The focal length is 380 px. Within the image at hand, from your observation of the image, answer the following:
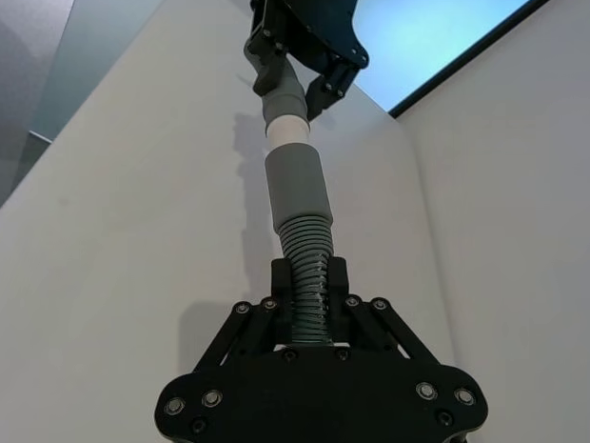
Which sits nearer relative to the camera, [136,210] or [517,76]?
[136,210]

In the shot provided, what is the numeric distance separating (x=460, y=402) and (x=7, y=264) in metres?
0.248

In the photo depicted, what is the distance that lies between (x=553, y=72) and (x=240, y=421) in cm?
72.6

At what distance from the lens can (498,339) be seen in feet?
1.585

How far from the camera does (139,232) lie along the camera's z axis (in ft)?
0.940

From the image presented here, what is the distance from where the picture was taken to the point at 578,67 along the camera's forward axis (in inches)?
22.46

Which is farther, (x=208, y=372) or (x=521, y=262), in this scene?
(x=521, y=262)

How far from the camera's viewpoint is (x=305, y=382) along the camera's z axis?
0.352 feet

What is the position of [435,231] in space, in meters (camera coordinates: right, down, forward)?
(0.244, 0.017, 0.650)

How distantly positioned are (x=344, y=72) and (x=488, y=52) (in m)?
0.631

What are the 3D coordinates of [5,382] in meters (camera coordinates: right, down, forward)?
(-0.154, 0.086, 0.197)

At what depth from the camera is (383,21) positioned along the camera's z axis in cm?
78.6

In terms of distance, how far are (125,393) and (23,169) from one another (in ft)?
3.569

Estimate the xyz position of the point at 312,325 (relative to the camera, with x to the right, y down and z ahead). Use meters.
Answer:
(0.007, 0.043, 0.157)

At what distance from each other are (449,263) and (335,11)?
0.462 metres

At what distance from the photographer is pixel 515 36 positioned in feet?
2.285

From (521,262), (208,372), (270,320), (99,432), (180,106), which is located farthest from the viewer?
(521,262)

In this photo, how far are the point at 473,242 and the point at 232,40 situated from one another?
0.461 m

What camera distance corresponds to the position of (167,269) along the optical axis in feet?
0.946

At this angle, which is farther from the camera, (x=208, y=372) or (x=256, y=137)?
(x=256, y=137)

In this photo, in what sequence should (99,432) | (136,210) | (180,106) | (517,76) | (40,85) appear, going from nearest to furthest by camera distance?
(99,432)
(136,210)
(180,106)
(517,76)
(40,85)

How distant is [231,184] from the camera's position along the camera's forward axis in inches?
14.73

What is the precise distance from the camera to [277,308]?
155 mm
